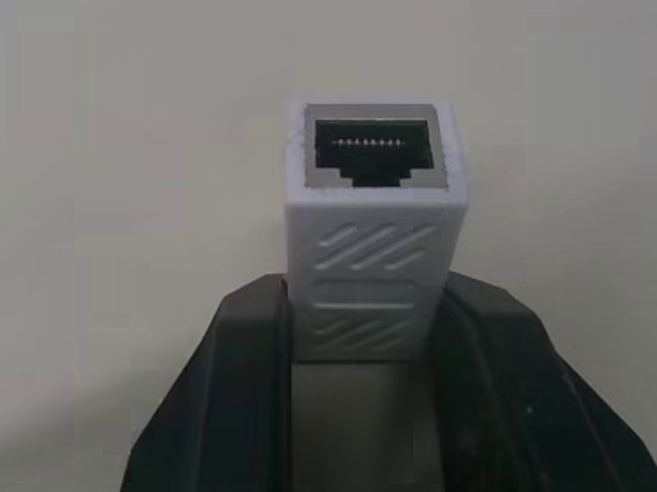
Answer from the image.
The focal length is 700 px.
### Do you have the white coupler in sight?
Yes

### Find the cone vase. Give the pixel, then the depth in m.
No cone vase in this image

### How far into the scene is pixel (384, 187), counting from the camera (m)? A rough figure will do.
0.08 m

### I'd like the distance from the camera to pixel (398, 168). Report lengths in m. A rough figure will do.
0.08 m

